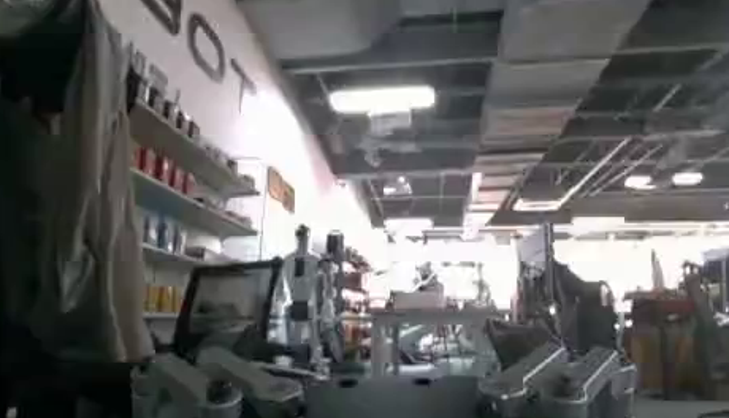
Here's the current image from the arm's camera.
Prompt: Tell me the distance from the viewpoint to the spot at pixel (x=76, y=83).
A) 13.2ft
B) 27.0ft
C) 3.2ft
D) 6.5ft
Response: C) 3.2ft

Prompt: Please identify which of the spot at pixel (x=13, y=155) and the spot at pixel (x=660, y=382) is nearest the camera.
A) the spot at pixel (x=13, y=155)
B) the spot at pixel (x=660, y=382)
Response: A) the spot at pixel (x=13, y=155)

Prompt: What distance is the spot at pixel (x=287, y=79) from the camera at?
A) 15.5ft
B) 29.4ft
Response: A) 15.5ft

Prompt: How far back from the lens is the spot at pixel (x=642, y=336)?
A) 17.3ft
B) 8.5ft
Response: A) 17.3ft

